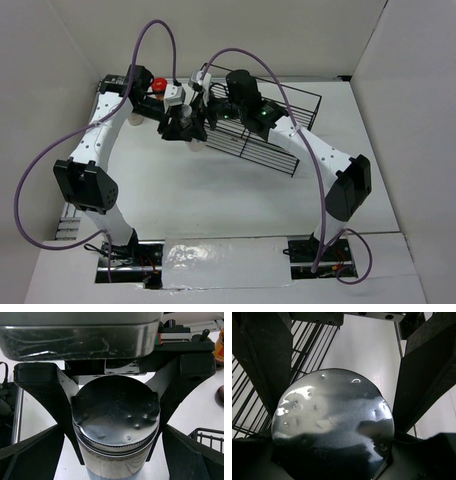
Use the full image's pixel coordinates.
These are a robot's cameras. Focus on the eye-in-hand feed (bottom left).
- what depth is the shiny black cap at (114,429) at
Answer in mm.
- Looks like 107 mm.
- How far to the side of the end effector does the shiny black cap at (114,429) lie, in mm?
- Approximately 3 mm right.
